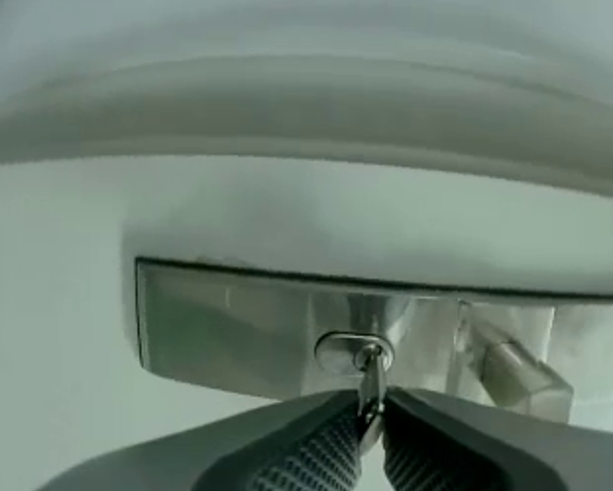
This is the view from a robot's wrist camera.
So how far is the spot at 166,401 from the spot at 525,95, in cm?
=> Around 33.2 centimeters
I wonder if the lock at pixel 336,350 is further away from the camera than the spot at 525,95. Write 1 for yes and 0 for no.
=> 0
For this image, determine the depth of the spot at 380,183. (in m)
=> Around 0.142 meters
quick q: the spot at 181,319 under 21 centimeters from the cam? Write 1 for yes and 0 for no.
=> 1
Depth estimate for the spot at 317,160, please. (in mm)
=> Around 146 millimeters
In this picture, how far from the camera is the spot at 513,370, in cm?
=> Around 11.1 centimeters
